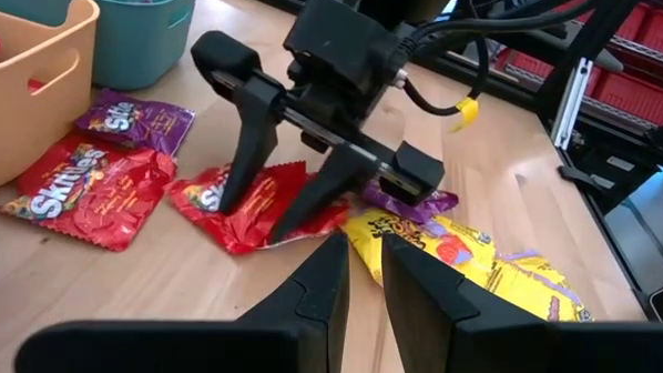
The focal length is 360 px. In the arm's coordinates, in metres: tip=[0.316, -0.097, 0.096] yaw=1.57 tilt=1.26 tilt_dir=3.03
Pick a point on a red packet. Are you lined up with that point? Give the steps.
Red packet: pixel (267, 208)
Spot straight below the gripper: below the image
Error right in the image ≈ -0.027 m
Error up in the image ≈ 0.105 m
Image right, in the arm's axes = (cos(yaw), sin(yaw)) = (cos(1.57), sin(1.57)) = (0.001, 1.000)
Image up, in the arm's axes = (-sin(yaw), cos(yaw)) = (-1.000, 0.001)
Move = error right × image right + error up × image up = -0.027 × (0.001, 1.000) + 0.105 × (-1.000, 0.001) = (-0.105, -0.027) m
Target = tip + move = (0.316, -0.097) + (-0.105, -0.027) = (0.211, -0.124) m
Distance to move = √((-0.105)² + (-0.027)²) = 0.108 m
Lined up (within 0.02 m)? 0.108 ≥ 0.02, so no
